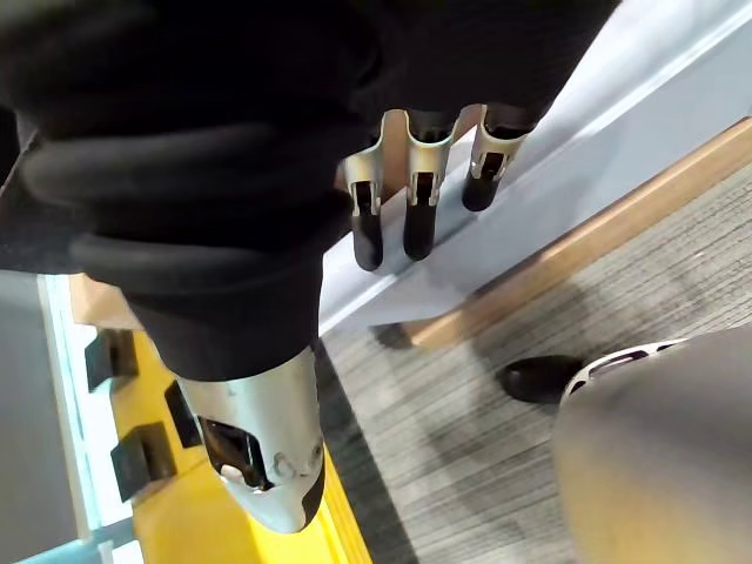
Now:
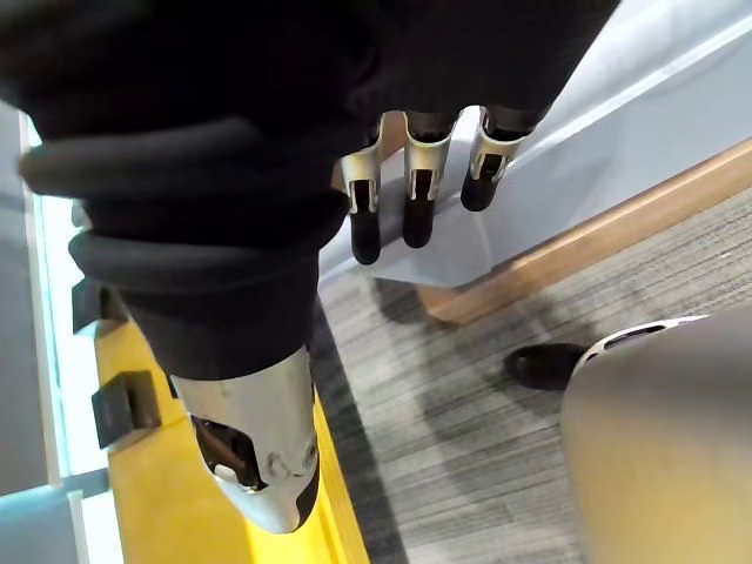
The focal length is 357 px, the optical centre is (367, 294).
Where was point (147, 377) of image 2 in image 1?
[160, 428]
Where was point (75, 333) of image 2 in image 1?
[91, 390]
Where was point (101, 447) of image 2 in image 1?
[123, 500]
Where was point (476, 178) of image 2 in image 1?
on the gripper
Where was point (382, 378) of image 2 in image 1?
[385, 405]
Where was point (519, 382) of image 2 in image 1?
[516, 398]
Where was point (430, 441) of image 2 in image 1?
[437, 463]
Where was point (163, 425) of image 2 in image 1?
[179, 474]
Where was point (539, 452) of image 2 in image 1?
[543, 466]
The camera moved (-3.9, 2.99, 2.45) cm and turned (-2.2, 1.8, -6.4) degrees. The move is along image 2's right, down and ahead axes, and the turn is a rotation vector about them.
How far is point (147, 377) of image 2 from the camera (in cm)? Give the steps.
Match in image 1: (160, 428)
Lens distortion: small
With the camera's turn undone = (160, 428) rotated by (2.2, -1.8, 6.4) degrees = (134, 390)
Parallax in x = 134 − 147 = -13 px
Pixels from centre = 134 − 367 = -233 px
Depth = (focal length × move right − pixels from centre × move ahead) ÷ parallax = (357 × (-3.9) − (-233) × 2.45) ÷ (-13) = (-1392.3 − (-570.85)) ÷ (-13) = -821.45 ÷ (-13) = 63.2 cm
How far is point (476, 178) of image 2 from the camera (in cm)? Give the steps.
Match in image 1: it moves with the camera, so can't triangulate
Estimated depth ≈ 14.6 cm
